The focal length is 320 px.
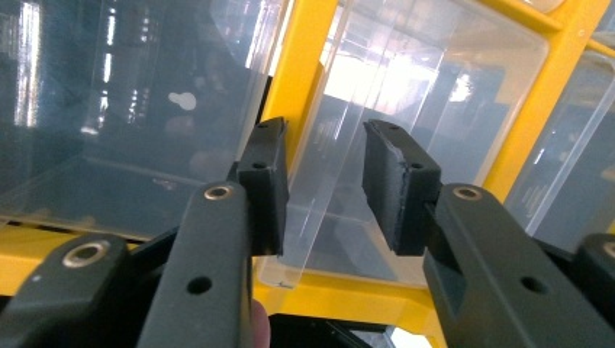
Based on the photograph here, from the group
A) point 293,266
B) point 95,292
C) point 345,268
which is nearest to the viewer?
point 95,292

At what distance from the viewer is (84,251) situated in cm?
6.3

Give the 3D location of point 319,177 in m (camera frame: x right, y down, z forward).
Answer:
(0.004, 0.001, 0.107)

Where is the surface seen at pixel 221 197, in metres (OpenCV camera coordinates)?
(-0.020, 0.006, 0.074)

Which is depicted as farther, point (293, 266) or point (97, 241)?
point (293, 266)

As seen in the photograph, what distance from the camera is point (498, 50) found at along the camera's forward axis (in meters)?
0.13

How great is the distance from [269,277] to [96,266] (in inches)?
2.33

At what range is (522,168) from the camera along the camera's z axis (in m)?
0.13

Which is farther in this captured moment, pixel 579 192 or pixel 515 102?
pixel 579 192

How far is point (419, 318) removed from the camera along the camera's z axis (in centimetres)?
13.7

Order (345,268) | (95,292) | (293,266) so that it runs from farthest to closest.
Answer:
(345,268) → (293,266) → (95,292)

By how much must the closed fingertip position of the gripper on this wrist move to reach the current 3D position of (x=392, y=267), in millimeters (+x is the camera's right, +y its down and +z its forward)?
(34, 47, 34)

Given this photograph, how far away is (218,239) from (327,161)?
55 mm

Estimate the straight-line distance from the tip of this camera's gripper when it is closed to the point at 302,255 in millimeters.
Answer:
34

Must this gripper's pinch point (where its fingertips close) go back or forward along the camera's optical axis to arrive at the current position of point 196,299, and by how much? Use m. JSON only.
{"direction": "back", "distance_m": 0.058}

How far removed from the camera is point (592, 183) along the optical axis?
15.2cm

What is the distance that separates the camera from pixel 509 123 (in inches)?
4.85

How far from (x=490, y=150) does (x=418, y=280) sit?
6.4 cm

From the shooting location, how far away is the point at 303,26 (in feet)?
0.31

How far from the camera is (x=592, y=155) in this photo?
0.15 metres

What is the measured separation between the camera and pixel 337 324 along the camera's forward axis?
4.146 feet

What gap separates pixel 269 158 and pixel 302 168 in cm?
2.6

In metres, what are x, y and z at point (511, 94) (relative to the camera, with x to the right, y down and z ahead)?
(0.081, -0.031, 0.124)

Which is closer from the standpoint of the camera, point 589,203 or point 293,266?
point 293,266

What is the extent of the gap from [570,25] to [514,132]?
0.134ft

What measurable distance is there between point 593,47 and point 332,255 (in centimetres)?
12.8

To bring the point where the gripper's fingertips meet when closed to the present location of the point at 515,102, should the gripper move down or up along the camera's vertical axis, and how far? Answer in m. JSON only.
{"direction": "up", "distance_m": 0.023}
